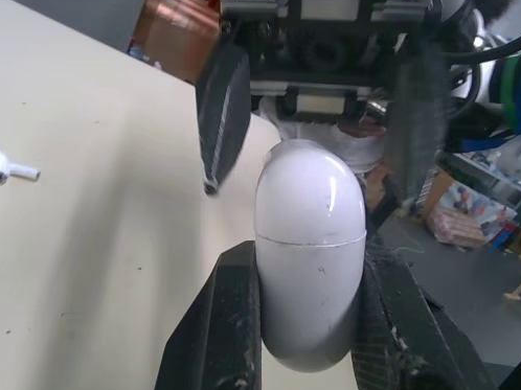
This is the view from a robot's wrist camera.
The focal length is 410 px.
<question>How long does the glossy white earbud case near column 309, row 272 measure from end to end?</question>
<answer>1.7 inches</answer>
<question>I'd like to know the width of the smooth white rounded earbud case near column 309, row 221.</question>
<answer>0.8 inches</answer>
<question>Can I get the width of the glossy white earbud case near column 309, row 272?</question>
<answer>0.8 inches</answer>
